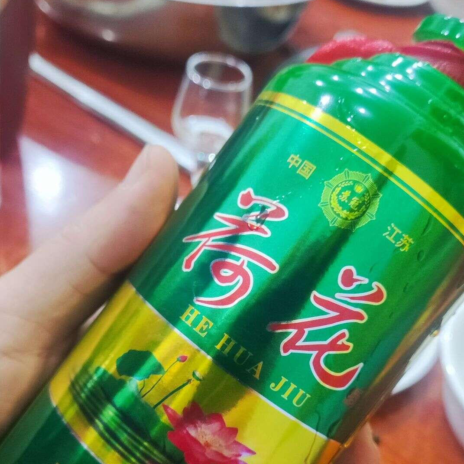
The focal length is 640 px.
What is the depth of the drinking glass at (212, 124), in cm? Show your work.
Endpoints: (231, 55), (193, 185)
Real size ≈ 8.3 cm
Size in the image = √((231 - 193)² + (185 - 55)²) = 135 px
Depth = focal length × real size / size in the image = 640 × 8.3 / 135 = 39.3 cm
